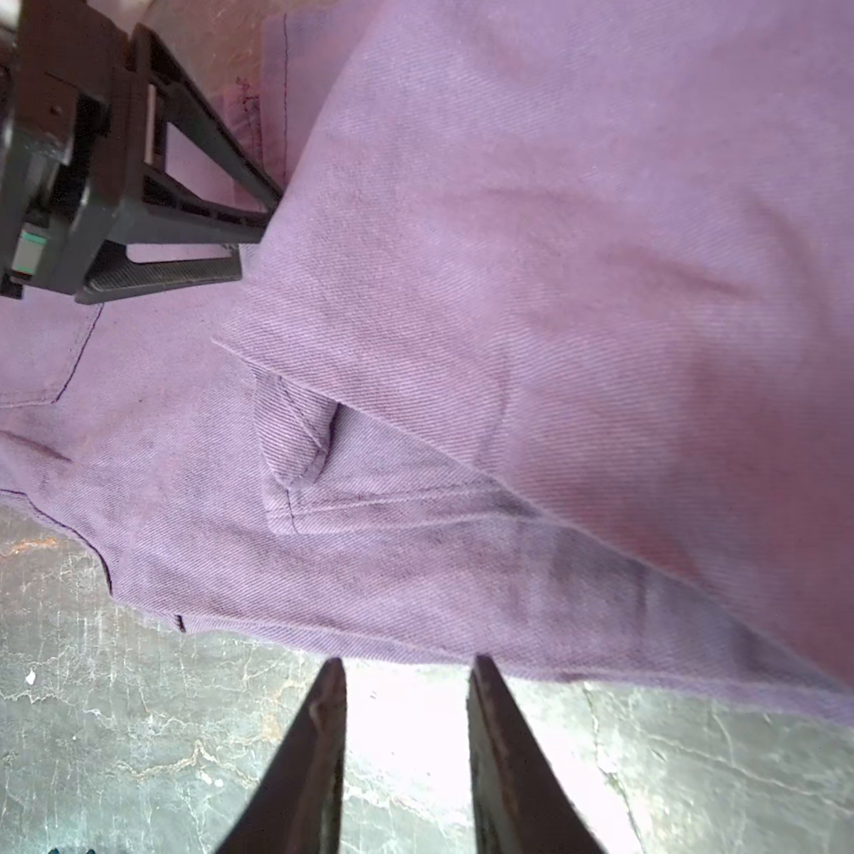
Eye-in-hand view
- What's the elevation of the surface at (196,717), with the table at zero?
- It's 0 millimeters up.
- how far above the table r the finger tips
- I'd estimate 80 millimeters.
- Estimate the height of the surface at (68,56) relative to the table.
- Its height is 97 millimeters.
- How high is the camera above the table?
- It's 167 millimeters up.
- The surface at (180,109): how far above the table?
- Its height is 59 millimeters.
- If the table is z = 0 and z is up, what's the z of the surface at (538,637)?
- It's 0 millimeters up.
